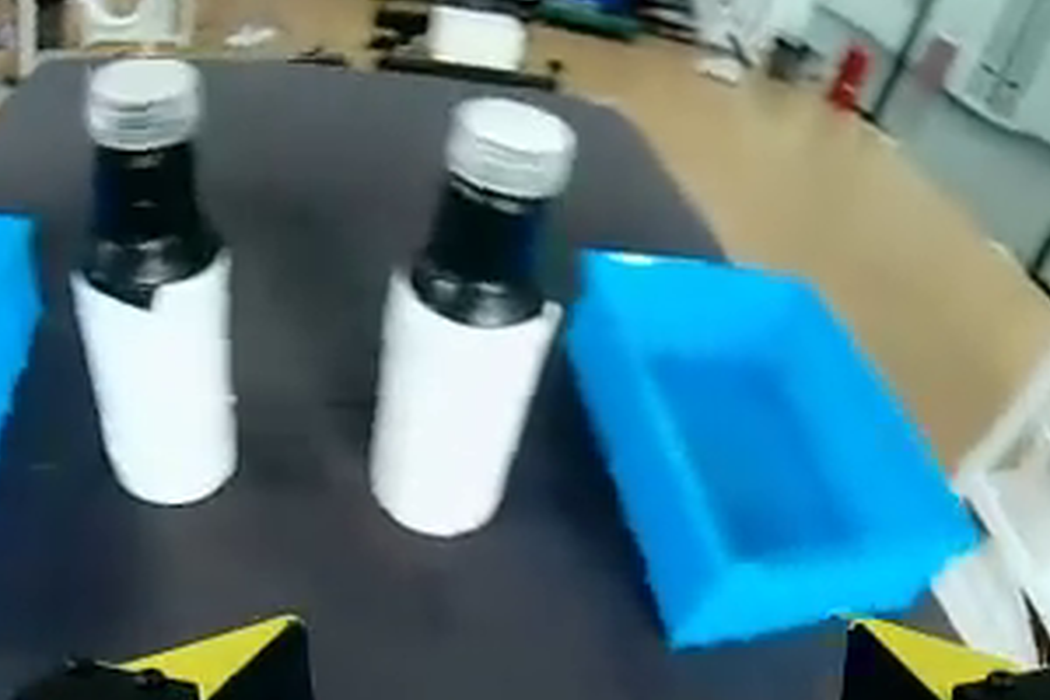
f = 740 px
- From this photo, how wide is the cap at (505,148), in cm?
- 4.3 cm
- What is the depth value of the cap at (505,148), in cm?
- 23.3 cm
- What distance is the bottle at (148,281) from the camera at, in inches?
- 8.8 in
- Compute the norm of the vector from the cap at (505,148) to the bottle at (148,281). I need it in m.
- 0.135 m
